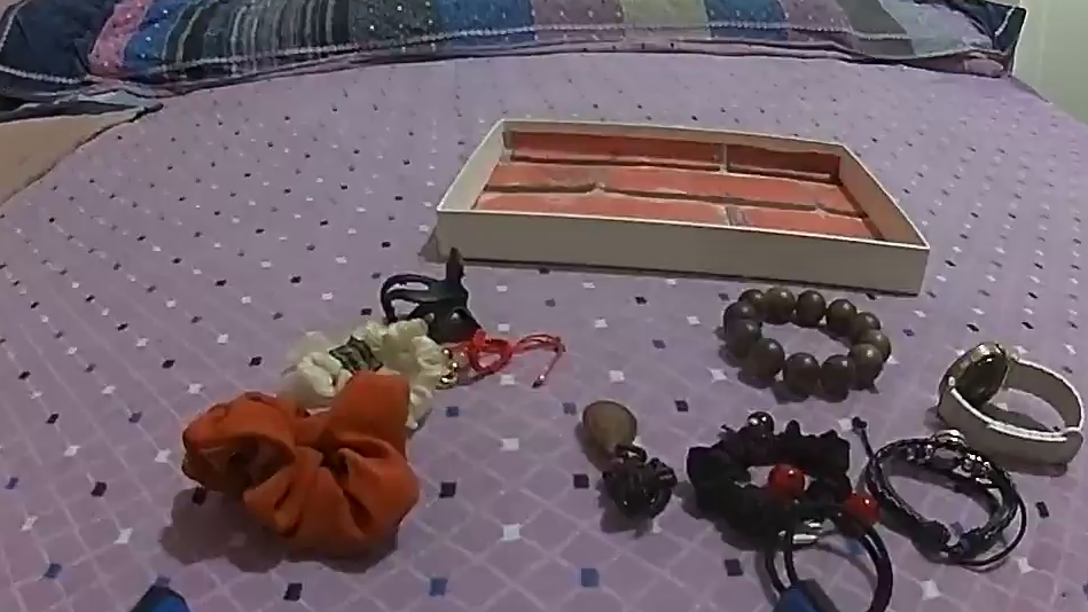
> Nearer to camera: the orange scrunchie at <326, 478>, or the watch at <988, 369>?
orange scrunchie
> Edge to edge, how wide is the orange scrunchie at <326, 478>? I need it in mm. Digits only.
57
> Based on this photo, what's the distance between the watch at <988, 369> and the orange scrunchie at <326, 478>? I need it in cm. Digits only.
31.3
